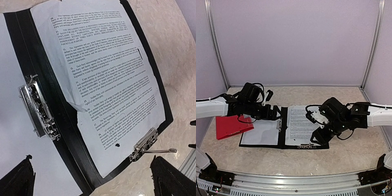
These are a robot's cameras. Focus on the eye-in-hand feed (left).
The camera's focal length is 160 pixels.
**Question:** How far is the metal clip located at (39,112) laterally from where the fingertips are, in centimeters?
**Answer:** Left by 6.7 centimeters

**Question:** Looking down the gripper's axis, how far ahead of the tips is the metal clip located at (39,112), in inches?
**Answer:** 4.0 inches

